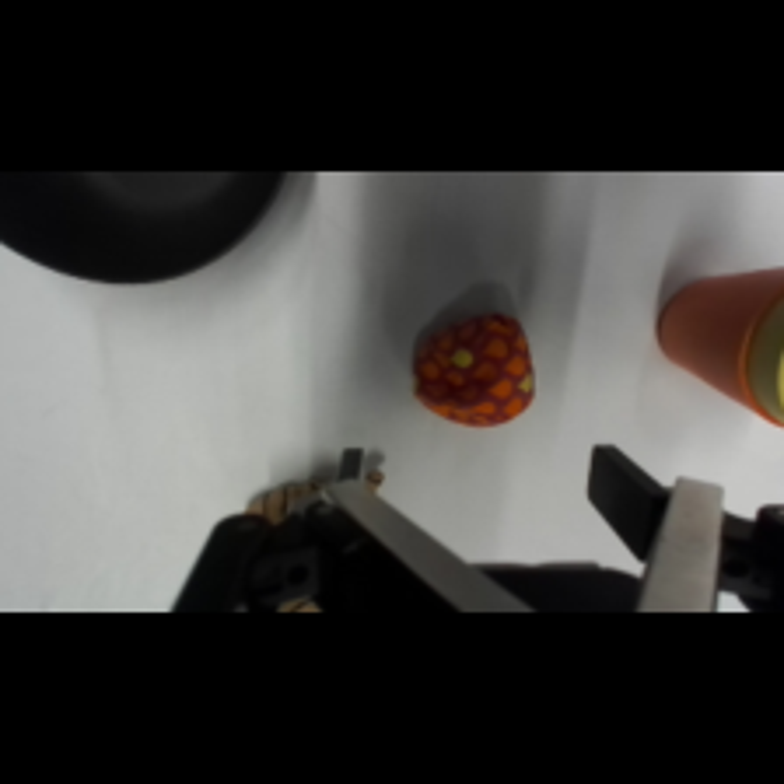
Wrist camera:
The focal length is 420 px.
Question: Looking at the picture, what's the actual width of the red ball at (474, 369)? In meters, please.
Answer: My estimate is 0.066 m.

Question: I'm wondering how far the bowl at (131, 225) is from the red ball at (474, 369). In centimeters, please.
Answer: 21.1 cm

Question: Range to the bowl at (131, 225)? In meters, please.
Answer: Approximately 0.241 m.

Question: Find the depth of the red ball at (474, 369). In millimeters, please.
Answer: Looks like 237 mm.

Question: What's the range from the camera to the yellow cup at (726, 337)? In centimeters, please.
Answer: About 21.2 cm from the camera.

